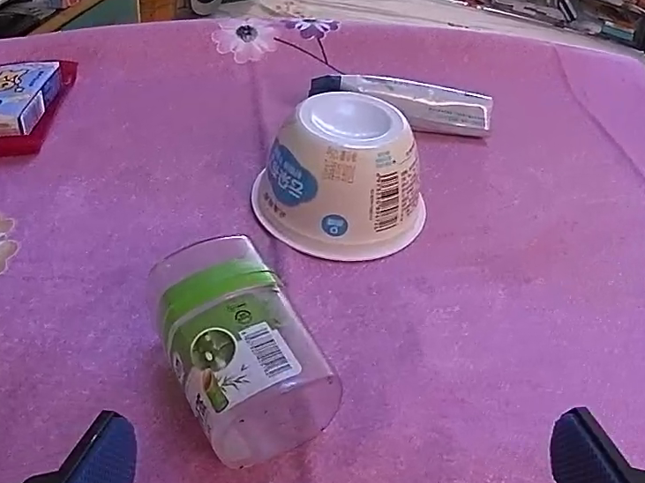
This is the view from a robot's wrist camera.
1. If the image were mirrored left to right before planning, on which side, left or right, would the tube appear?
Left
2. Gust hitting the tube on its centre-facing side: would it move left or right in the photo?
Right
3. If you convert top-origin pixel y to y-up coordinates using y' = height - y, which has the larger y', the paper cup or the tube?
The tube
